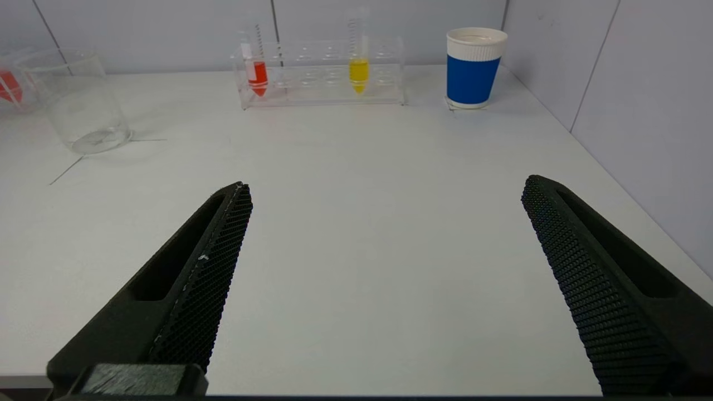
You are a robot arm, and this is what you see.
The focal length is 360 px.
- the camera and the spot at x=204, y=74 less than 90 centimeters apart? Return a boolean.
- true
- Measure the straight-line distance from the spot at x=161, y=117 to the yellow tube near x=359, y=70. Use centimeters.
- ~28.9 centimeters
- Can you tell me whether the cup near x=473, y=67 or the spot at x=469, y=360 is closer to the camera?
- the spot at x=469, y=360
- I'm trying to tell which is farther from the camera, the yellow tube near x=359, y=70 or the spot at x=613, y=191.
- the yellow tube near x=359, y=70
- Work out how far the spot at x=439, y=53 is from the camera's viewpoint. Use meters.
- ~0.664 meters
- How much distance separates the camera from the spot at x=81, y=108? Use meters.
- ~0.409 meters
